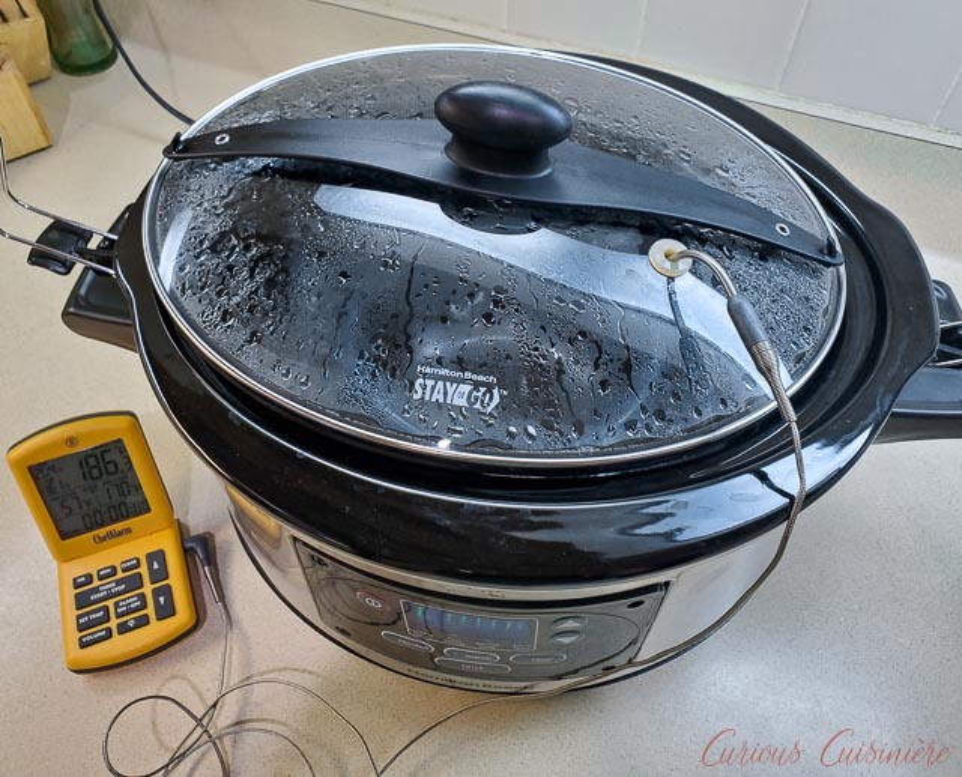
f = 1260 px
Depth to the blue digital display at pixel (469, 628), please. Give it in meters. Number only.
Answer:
0.618
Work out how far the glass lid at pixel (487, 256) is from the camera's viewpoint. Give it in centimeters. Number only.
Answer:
59.2
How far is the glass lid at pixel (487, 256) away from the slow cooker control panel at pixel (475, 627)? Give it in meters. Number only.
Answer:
0.181
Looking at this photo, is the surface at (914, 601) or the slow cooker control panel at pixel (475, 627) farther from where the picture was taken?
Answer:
surface at (914, 601)
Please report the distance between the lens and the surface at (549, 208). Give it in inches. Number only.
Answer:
23.6
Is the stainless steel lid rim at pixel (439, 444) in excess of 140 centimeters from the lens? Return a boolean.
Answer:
false
